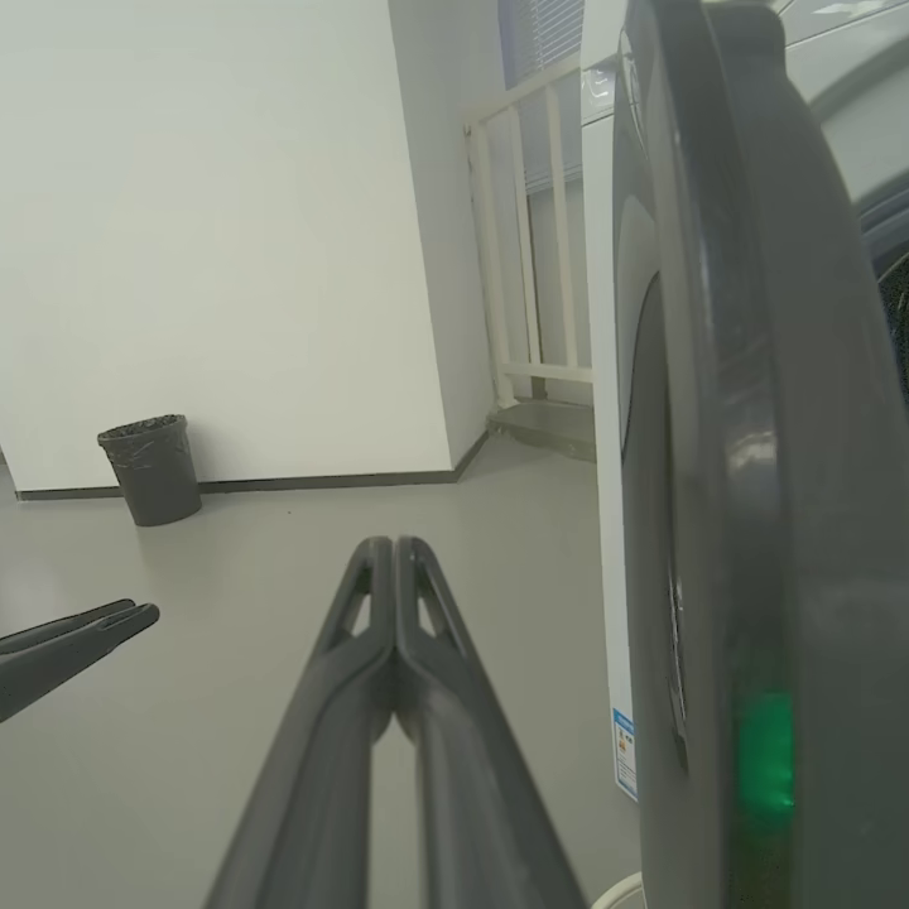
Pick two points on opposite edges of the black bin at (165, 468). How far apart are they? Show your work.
Actual size ≈ 21.7 cm
Edge pixels: (118, 482), (192, 461)
Size in the image = sqrt((192 - 118)^2 + (482 - 461)^2) = 77 px
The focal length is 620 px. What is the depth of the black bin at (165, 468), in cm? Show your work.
Distance = focal length * actual size / size in the image = 620 * 21.7 / 77 = 174.7 cm
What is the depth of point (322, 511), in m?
1.740
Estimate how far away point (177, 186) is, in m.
1.675
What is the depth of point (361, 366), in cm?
173.9
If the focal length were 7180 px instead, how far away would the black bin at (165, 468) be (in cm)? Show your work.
Distance = focal length * actual size / size in the image = 7180 * 21.7 / 77 = 2023.5 cm
